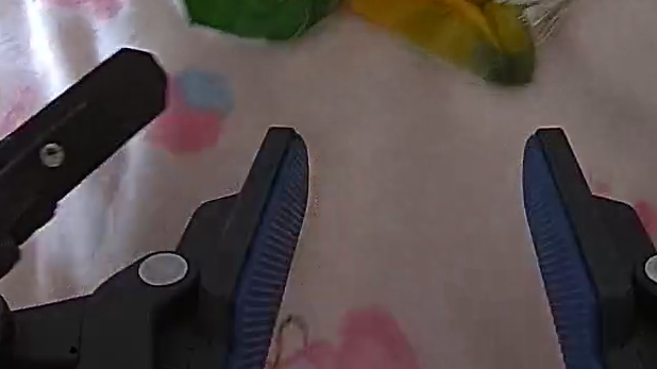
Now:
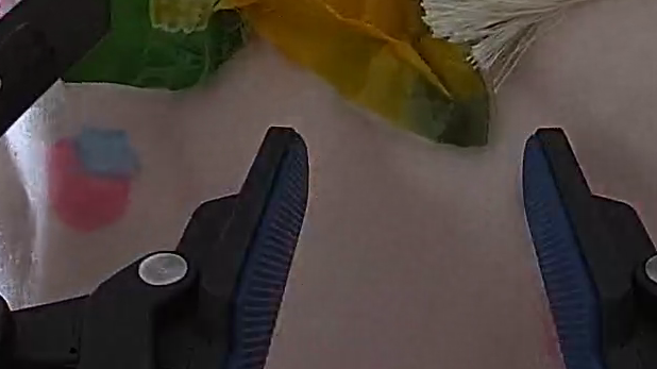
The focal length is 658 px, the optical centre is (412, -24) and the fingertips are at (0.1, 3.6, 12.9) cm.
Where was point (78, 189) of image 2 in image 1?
[176, 120]
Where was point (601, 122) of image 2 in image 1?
[616, 76]
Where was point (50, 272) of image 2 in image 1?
[141, 191]
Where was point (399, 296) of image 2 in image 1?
[452, 202]
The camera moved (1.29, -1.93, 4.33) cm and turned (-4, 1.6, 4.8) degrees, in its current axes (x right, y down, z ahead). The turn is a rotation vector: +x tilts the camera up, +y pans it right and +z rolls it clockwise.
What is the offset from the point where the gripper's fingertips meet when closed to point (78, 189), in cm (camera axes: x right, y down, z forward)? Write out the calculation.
Same point in image 1: (176, 120)
Lens distortion: too large to triangulate
Depth ≈ 15.7 cm
Right of the camera ≈ -9.2 cm
Down from the camera ≈ 5.9 cm
From the fingertips = (right, down, depth) - fingertips = (-9.2, 5.9, 15.7) - (0.1, 3.6, 12.9) = (-9.3, 2.3, 2.8) cm
Is that point where the fingertips would close? no
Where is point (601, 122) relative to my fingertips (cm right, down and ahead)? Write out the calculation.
Same point in image 1: (616, 76)
Lens distortion: small
With the camera's turn undone = (616, 76) rotated by (4, -1.6, -4.8) degrees = (600, 13)
Parallax in y = 13 - 122 = -109 px
Pixels from centre = 13 - (-24) = 37 px
Depth = (focal length × move down - pixels from centre × move ahead) / parallax = (658 × (-1.93) - 37 × 4.33) / (-109) = (-1269.94 - 160.21) / (-109) = -1430.15 / (-109) = 13.1 cm
Right of the camera ≈ 3.9 cm
Down from the camera ≈ 3.1 cm
From the fingertips = (right, down, depth) - fingertips = (3.9, 3.1, 13.1) - (0.1, 3.6, 12.9) = (3.8, -0.5, 0.2) cm
Is that point where the fingertips would close? maybe
